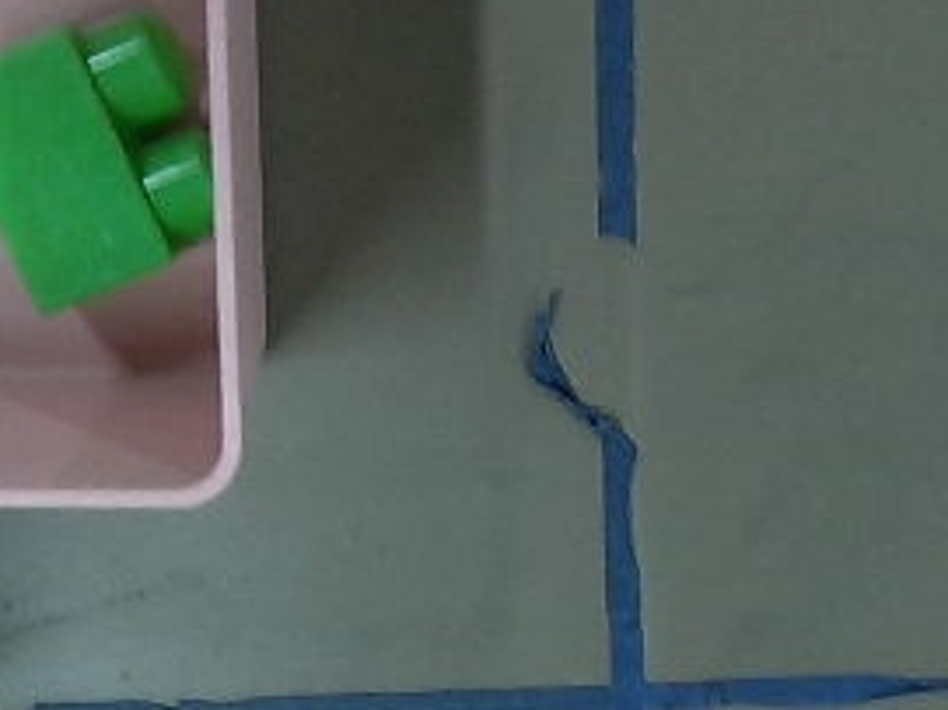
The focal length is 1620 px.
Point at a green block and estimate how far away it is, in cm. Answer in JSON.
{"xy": [96, 194], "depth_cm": 40.4}
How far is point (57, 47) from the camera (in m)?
0.40
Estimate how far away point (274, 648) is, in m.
0.47
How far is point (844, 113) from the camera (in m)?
0.43
